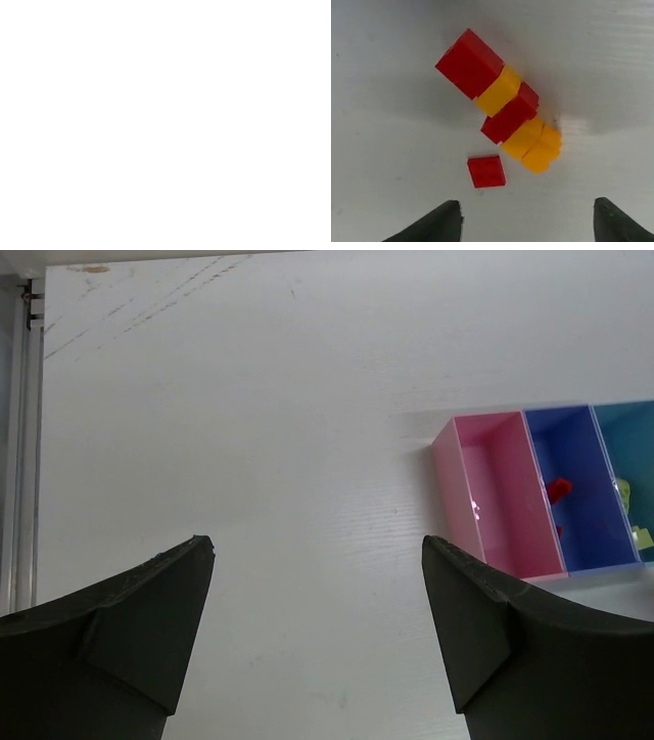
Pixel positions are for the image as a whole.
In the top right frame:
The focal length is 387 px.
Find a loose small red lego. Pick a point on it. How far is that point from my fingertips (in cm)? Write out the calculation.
Where the fingertips would meet: at (527, 207), depth: about 14.9 cm
Loose small red lego: at (486, 170), depth: about 18.9 cm
Ahead = object depth - fingertip depth = 18.9 - 14.9 = 4.0 cm
Right of the fingertips: about -2.1 cm
Down from the fingertips: about -1.3 cm
Straight-line distance = sqrt(ahead^2 + right^2 + down^2) = sqrt(4.0^2 + (-2.1)^2 + (-1.3)^2) = 4.7 cm
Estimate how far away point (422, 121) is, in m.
0.179
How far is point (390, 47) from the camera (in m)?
0.161
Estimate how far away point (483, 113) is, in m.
0.175
